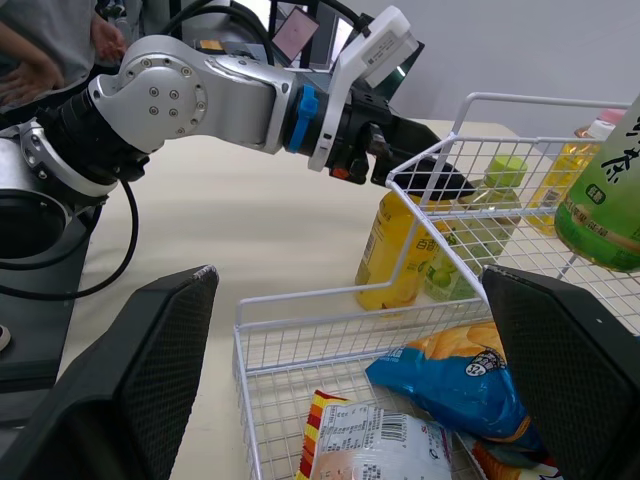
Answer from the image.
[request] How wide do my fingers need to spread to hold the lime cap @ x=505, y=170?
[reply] 3.3 cm.
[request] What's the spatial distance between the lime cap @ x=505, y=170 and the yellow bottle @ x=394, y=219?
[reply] 10.5 cm.
